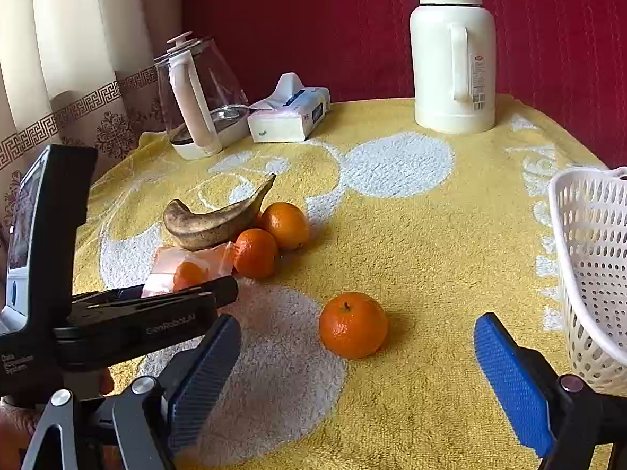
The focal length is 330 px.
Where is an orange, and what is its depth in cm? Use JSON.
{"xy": [353, 321], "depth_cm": 17.4}
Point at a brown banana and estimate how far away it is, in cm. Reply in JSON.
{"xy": [194, 230], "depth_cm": 23.7}
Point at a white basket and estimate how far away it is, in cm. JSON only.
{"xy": [616, 228], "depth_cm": 19.1}
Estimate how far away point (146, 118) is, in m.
0.808
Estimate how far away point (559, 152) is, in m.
0.352
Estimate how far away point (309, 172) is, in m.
0.369
